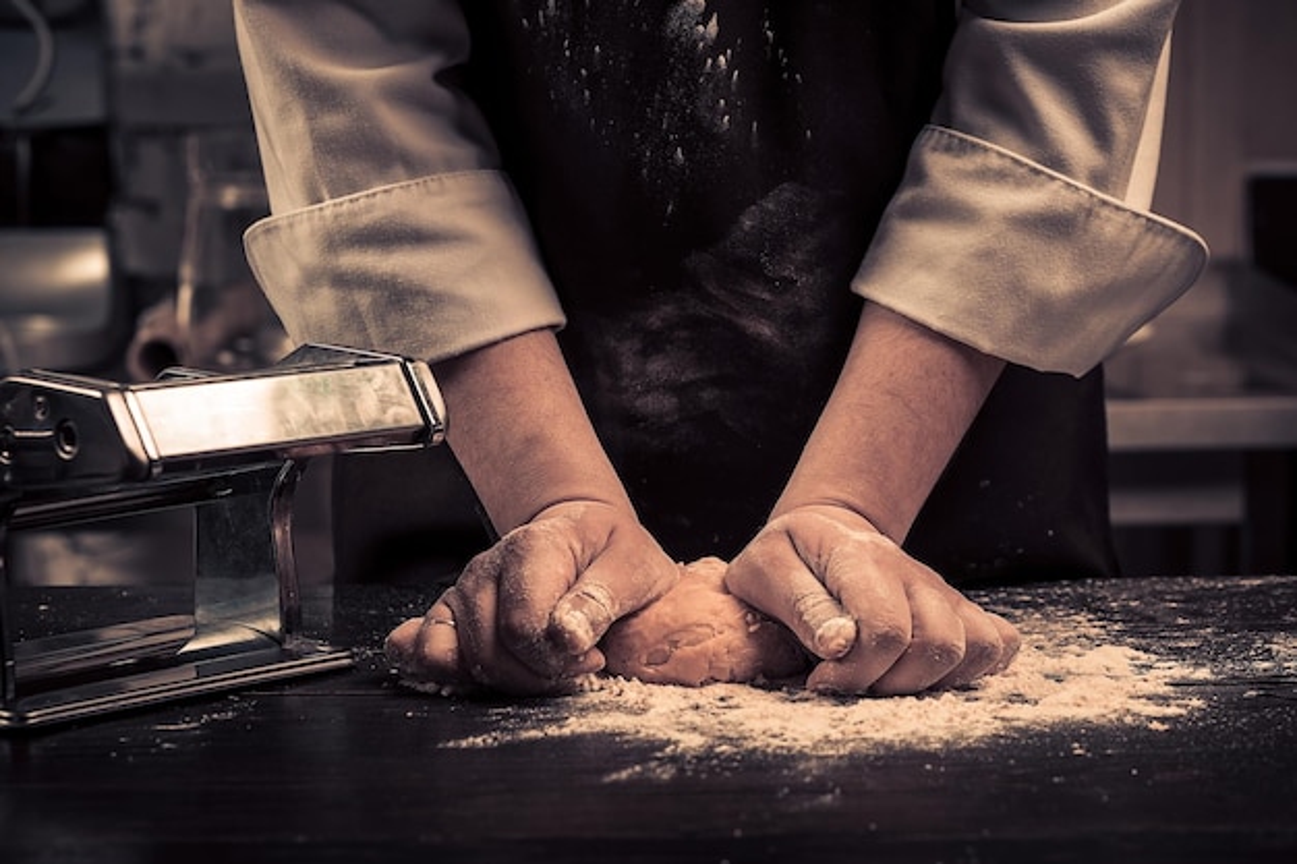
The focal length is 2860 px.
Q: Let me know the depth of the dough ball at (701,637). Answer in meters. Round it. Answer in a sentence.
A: Its depth is about 1.3 m.
